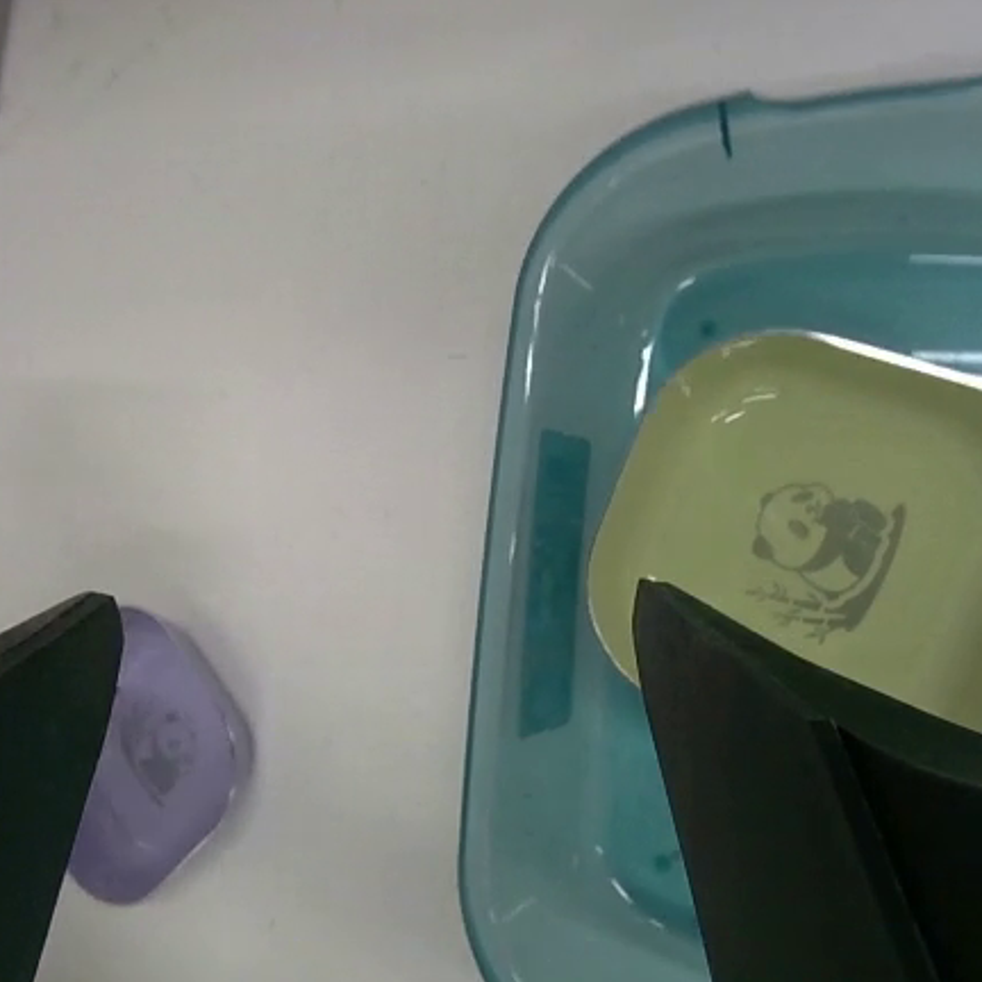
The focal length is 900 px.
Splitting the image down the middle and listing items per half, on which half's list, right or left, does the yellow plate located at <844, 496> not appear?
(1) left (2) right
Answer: 1
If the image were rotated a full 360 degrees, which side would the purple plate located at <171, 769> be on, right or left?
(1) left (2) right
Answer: 1
